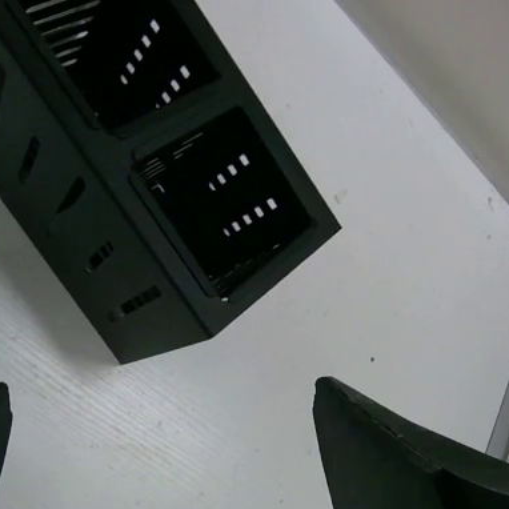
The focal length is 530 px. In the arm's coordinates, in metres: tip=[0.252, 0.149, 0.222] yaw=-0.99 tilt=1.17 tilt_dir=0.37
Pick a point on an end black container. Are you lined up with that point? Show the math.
End black container: pixel (133, 160)
Where the gripper would land, going straight down: (31, 427)
Error right in the picture ≈ 0.015 m
Error up in the picture ≈ 0.114 m
Picture right, in the arm's axes = (cos(yaw), sin(yaw)) = (cos(-0.99), sin(-0.99)) = (0.549, -0.836)
Picture up, in the arm's axes = (-sin(yaw), cos(yaw)) = (0.836, 0.549)
Move = error right * picture right + error up * picture up = 0.015 * (0.549, -0.836) + 0.114 * (0.836, 0.549) = (0.104, 0.050) m
Target = tip + move = (0.252, 0.149) + (0.104, 0.050) = (0.356, 0.199) m
Length of the move = sqrt(0.104^2 + 0.050^2) = 0.115 m
Lined up (within 0.02 m)? 0.115 >= 0.02, so no
